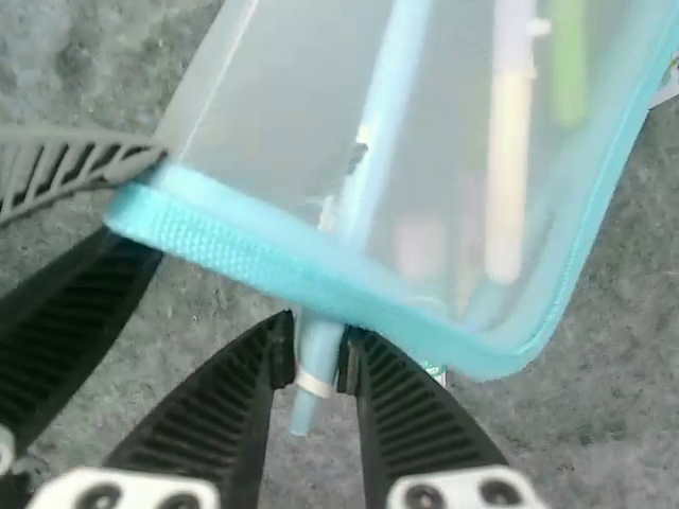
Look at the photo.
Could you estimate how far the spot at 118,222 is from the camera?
~0.114 meters
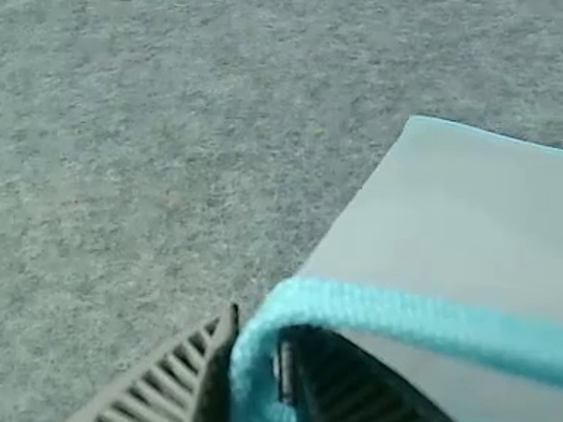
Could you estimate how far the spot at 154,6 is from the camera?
~0.394 meters
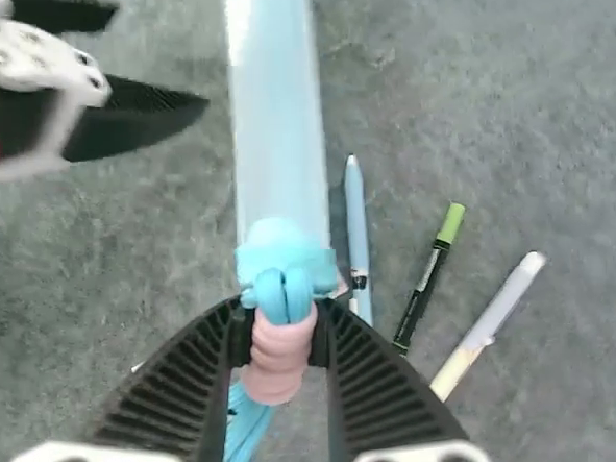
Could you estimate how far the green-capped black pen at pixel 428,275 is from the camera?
~0.294 meters
